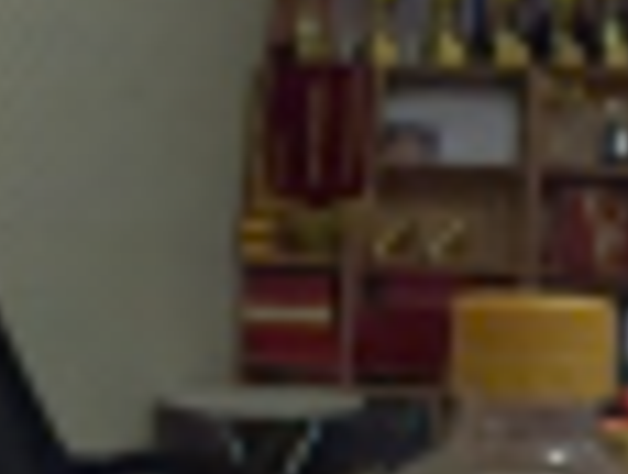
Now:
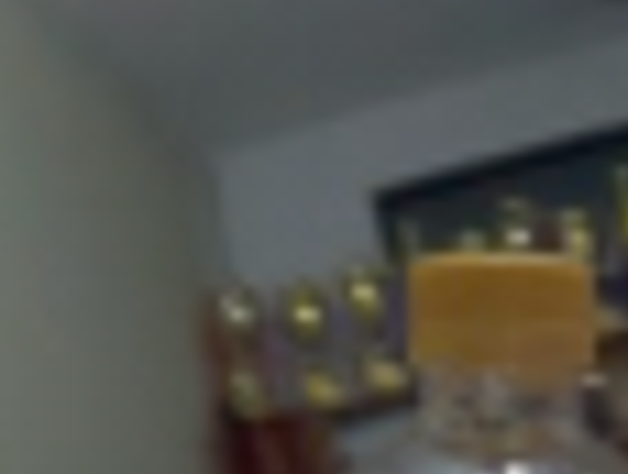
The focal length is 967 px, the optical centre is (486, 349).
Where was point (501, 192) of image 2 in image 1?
out of view
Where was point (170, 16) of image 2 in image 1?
out of view
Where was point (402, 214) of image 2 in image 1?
out of view
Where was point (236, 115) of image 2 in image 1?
out of view
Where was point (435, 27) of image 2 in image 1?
out of view
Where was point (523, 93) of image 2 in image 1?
out of view
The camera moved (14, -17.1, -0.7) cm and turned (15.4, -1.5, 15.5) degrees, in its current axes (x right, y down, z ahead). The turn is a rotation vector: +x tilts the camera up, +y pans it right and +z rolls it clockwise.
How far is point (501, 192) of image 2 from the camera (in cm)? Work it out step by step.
In image 1: out of view, so can't triangulate
Depth ≈ 383.9 cm
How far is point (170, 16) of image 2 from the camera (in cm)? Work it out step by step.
In image 1: out of view, so can't triangulate
Depth ≈ 293.2 cm
